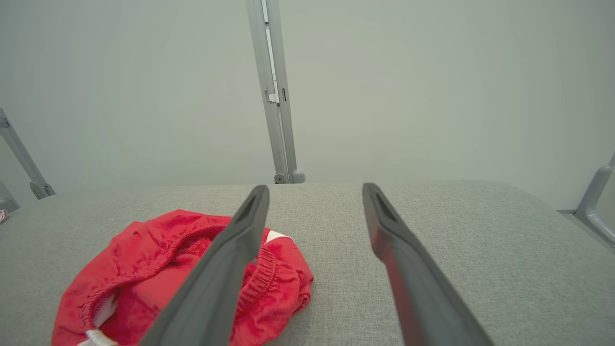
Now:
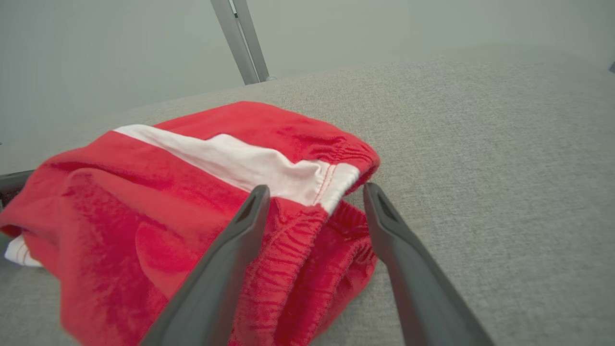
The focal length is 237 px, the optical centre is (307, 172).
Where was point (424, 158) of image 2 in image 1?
hidden
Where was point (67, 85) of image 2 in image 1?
[129, 150]
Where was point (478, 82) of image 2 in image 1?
[460, 217]
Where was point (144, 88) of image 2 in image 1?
[192, 163]
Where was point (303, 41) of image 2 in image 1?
[329, 149]
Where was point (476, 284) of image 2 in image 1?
out of view
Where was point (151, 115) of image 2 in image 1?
[215, 199]
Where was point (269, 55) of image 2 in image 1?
[300, 155]
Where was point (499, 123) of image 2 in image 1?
[472, 252]
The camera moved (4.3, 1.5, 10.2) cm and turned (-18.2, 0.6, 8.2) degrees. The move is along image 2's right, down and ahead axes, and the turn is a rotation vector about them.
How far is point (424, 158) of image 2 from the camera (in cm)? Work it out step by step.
Same point in image 1: hidden, so can't triangulate
Estimated depth ≈ 17.3 cm
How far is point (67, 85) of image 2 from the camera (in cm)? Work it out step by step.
Same point in image 1: (129, 150)
Lens distortion: too large to triangulate
Estimated depth ≈ 64.6 cm
